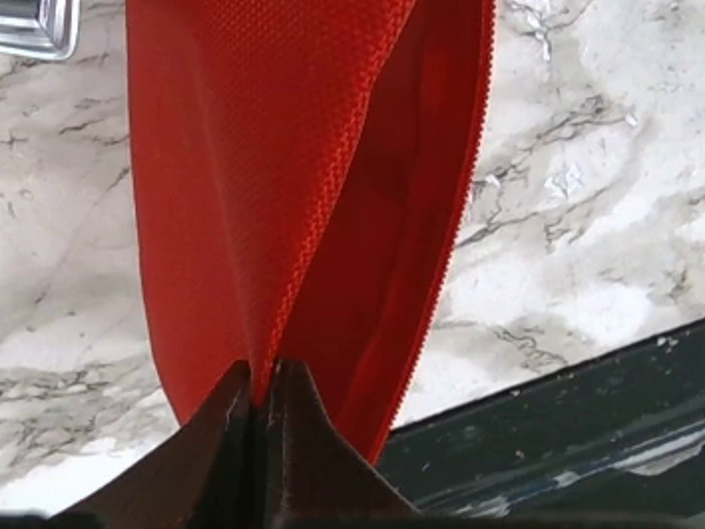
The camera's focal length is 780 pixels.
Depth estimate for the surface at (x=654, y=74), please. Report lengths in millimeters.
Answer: 282
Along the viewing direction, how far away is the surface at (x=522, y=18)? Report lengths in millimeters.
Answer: 258
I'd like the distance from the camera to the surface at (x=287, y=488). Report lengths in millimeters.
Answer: 83
